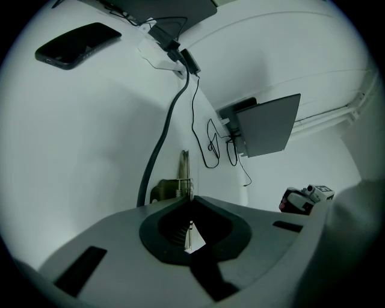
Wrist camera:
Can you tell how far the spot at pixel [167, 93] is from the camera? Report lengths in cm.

18.1

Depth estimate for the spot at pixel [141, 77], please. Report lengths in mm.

126

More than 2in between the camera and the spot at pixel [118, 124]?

Yes.

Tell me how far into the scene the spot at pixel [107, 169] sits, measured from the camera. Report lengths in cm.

6.9

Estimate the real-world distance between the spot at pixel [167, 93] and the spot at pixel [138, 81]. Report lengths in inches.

2.9

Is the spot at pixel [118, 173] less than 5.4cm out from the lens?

No.

